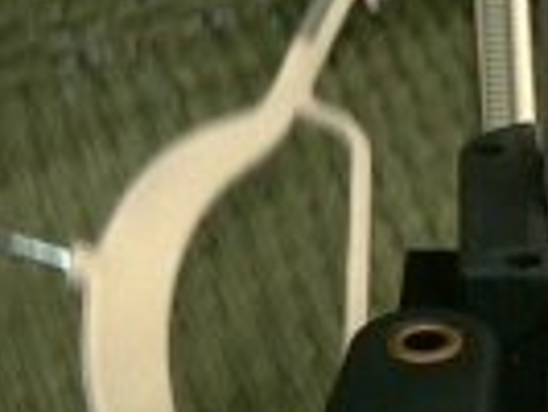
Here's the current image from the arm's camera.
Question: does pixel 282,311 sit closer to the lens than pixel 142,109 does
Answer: Yes.

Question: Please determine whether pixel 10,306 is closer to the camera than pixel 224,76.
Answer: Yes.

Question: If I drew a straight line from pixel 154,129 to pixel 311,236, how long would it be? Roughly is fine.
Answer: 3 inches.

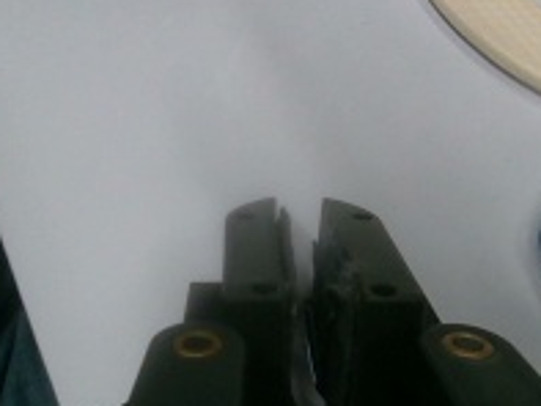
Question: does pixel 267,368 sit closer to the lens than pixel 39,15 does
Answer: Yes.

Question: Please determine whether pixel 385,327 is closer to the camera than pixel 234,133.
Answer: Yes.

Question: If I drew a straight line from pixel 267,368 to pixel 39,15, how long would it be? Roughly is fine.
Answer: 5 inches.

